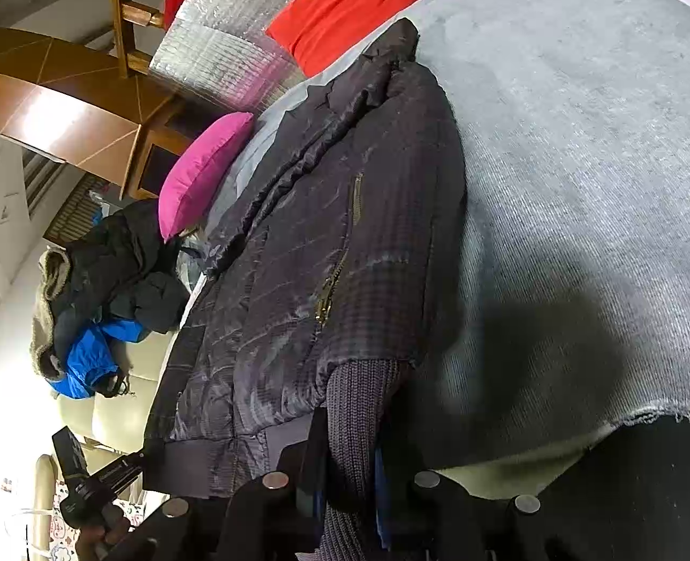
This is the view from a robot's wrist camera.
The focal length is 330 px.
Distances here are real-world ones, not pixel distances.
Going straight from point (442,152) to point (393,525) covers 0.200 metres.
In camera coordinates, point (297,545) has a depth of 0.059 metres.
From the lens, point (158,297) is about 0.839 metres away.
In camera coordinates, point (402,179) has a depth of 0.169 metres.
Straight-line distance, point (297,545) to point (332,537): 0.025 metres.
Comparing point (442,152) with point (332,537), the nearer to the camera is point (332,537).
